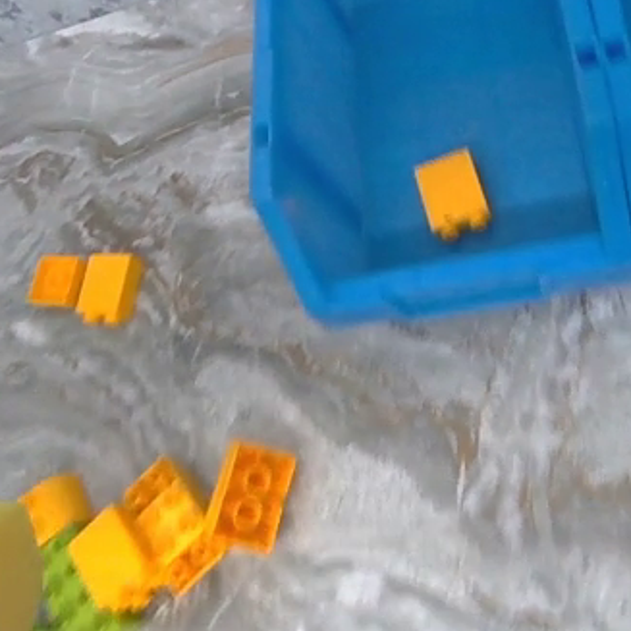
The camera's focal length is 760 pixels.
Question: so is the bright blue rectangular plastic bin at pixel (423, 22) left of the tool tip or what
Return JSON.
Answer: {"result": false}

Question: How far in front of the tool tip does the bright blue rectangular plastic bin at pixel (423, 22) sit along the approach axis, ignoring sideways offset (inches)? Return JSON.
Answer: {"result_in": 16.2}

